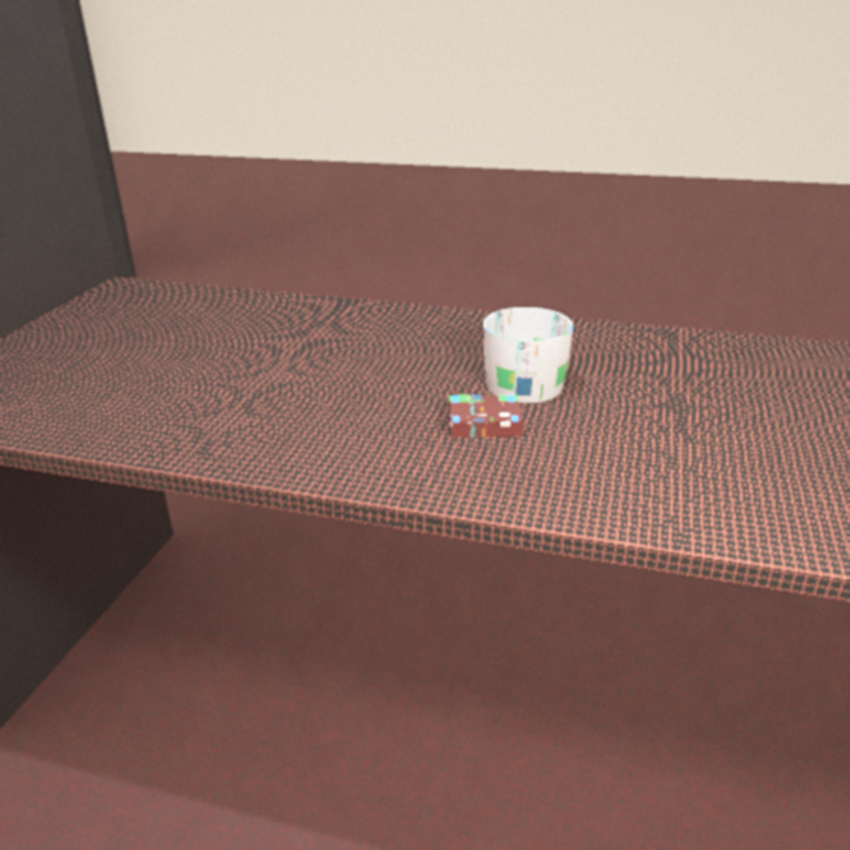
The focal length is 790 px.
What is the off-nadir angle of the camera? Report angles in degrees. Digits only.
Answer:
60
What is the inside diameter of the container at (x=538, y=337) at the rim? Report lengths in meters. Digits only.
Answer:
0.12
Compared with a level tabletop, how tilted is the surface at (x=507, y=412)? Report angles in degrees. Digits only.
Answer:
1
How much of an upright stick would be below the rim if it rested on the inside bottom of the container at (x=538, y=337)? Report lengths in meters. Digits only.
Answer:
0.09
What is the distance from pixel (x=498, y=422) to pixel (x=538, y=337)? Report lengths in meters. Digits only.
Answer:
0.22
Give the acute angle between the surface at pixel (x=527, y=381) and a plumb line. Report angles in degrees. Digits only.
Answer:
6
